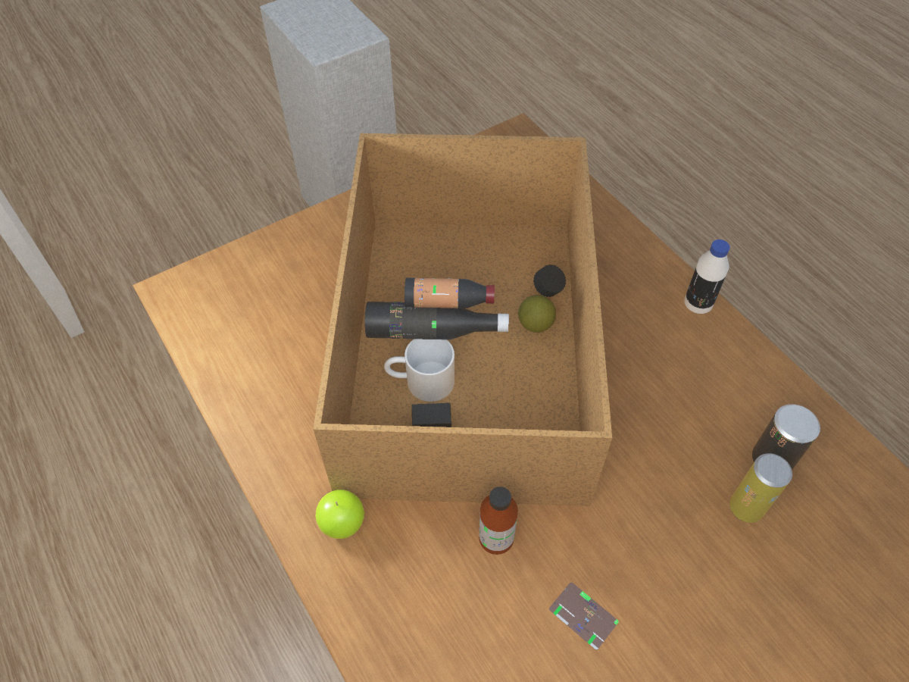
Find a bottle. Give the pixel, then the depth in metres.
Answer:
[498, 521], 1.106 metres

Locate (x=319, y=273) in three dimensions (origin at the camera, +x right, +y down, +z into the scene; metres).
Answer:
(-0.257, -0.129, 1.518)

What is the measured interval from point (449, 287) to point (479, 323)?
82 millimetres

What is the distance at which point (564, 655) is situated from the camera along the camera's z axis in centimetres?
111.1

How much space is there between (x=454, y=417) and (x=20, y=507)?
1.464 m

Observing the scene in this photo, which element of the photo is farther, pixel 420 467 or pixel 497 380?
pixel 497 380

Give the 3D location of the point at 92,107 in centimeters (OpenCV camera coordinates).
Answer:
(-141.9, -91.5, 312.0)

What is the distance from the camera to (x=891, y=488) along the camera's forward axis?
125.3 centimetres

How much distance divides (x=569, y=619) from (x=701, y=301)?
2.026 feet

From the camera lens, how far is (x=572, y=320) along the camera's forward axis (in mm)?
1444

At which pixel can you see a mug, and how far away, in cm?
(426, 362), 138.9 cm

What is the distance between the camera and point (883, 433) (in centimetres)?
226.2

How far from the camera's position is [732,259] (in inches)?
104.03

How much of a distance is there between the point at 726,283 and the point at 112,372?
6.369 feet

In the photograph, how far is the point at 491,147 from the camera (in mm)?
1422

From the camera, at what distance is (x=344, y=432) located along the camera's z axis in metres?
1.074

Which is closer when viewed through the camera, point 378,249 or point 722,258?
point 722,258

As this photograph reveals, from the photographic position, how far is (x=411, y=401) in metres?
1.348

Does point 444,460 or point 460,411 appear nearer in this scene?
point 444,460
